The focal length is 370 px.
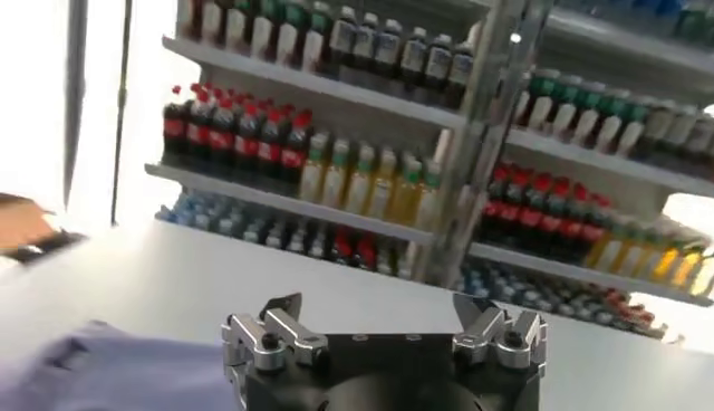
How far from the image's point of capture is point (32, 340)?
1.027ft

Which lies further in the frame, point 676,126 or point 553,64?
point 553,64

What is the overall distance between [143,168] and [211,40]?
42.1 centimetres

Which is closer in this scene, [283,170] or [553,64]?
[283,170]

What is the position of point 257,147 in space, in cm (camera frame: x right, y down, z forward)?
(-29.2, -18.5, 107.6)

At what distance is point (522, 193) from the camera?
1155 millimetres

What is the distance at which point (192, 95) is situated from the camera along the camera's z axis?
110.1 centimetres

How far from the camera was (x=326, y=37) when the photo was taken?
40.93 inches

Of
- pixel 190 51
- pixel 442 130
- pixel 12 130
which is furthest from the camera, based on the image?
pixel 12 130

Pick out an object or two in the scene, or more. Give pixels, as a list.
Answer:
- shirt (95,368)

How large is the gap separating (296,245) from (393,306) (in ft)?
2.254

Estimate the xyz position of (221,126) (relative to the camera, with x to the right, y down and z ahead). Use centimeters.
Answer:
(-38.9, -24.2, 105.2)

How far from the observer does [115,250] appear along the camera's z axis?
47.1cm

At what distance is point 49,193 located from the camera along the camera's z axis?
5.826 feet

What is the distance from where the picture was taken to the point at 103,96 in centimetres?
165.9

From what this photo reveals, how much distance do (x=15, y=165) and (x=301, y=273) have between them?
1.982m

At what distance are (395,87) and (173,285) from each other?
84.7 cm

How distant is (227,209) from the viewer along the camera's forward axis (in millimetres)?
1264
